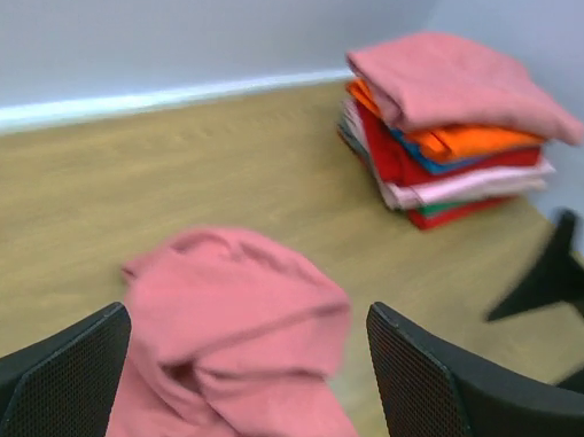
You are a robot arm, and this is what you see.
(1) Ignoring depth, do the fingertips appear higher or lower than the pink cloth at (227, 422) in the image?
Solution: In the image, the fingertips appear higher than the pink cloth at (227, 422).
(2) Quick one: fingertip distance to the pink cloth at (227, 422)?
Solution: It measures 25.8 centimeters.
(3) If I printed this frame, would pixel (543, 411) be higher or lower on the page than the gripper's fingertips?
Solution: In the frame, pixel (543, 411) appears lower than the gripper's fingertips.
